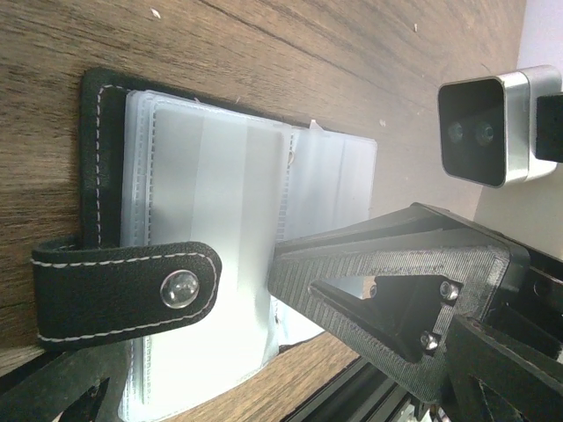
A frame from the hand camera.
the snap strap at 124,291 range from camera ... 8 centimeters
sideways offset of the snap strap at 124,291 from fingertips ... 4 centimeters to the left
